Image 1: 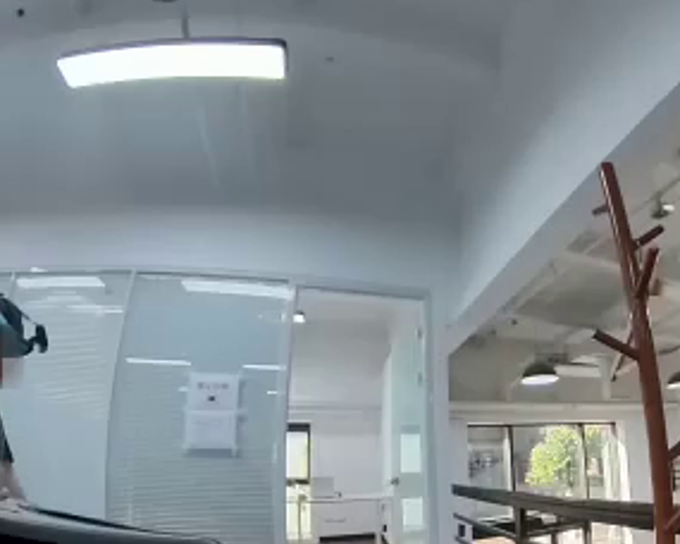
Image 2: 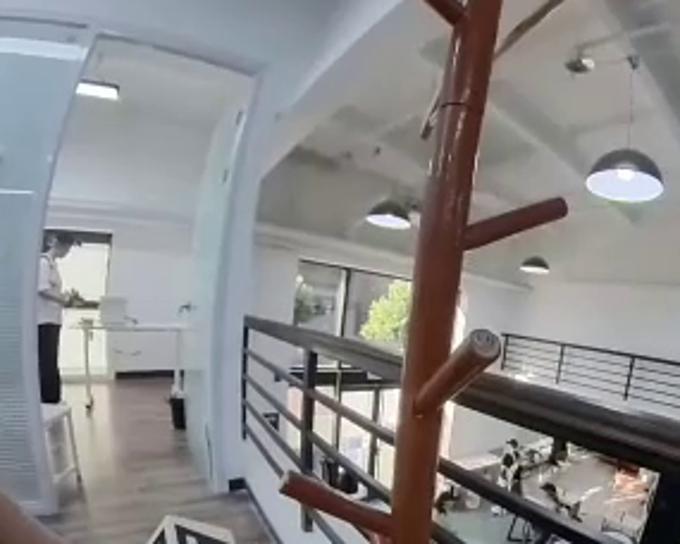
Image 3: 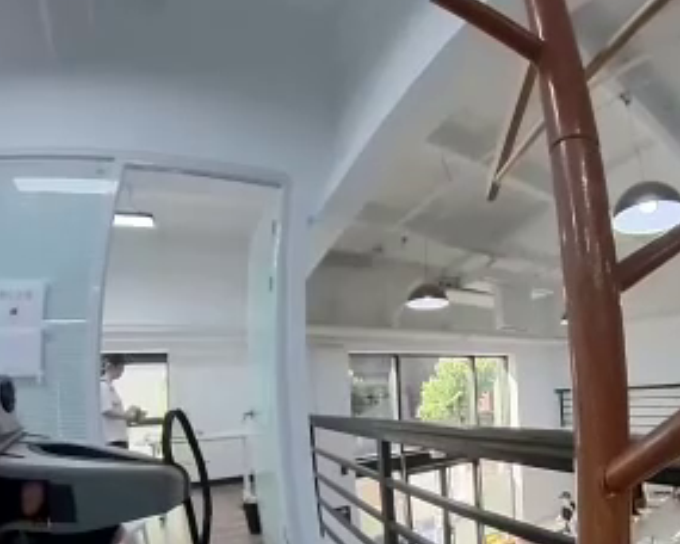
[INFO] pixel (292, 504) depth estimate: 1.83 meters
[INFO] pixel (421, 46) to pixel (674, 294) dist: 5.51 meters
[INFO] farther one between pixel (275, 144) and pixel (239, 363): Pixel (239, 363)
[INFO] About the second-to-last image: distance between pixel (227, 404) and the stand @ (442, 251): 2.14 meters
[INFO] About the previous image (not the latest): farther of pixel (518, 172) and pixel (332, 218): Pixel (332, 218)
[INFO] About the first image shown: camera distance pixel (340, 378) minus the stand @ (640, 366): 4.25 meters
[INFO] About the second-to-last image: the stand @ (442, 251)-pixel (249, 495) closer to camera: The stand @ (442, 251)
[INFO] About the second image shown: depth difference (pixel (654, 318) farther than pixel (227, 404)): 2.05 meters
